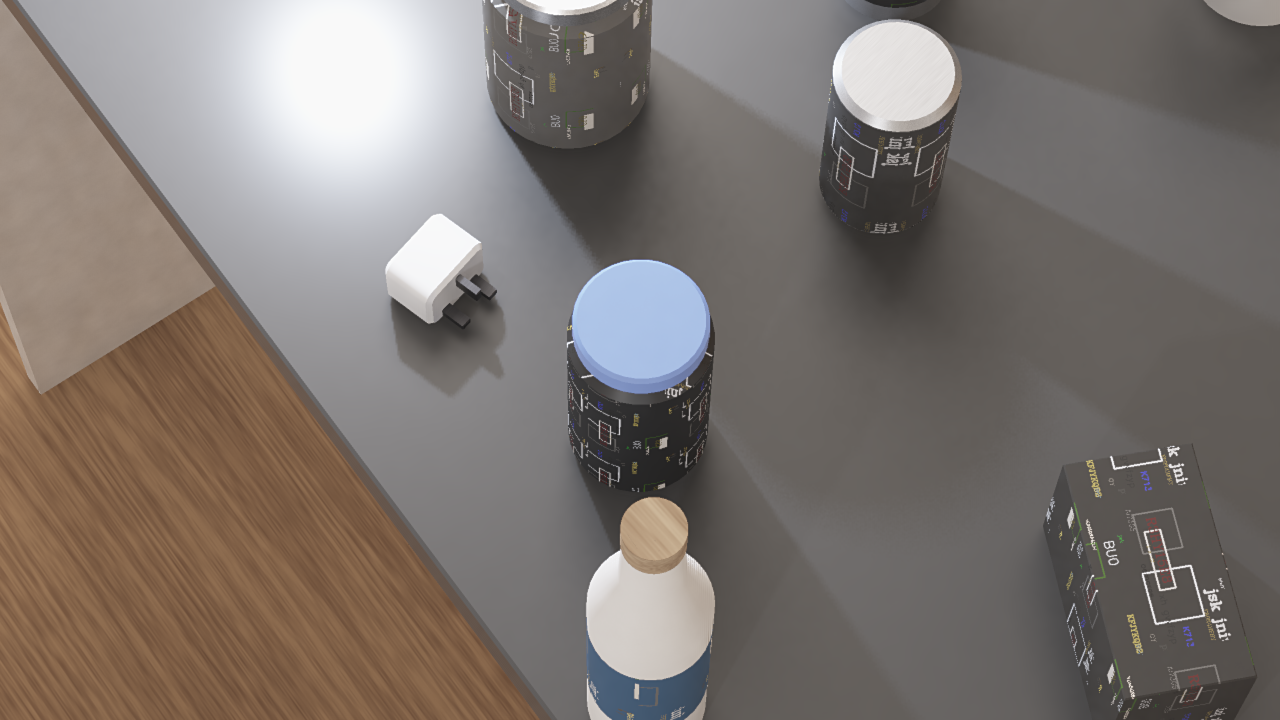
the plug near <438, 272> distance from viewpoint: 1.73 m
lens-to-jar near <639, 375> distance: 1.59 m
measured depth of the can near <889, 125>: 1.67 m
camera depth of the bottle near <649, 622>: 1.51 m
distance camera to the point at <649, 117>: 1.81 m
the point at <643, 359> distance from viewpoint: 1.60 m
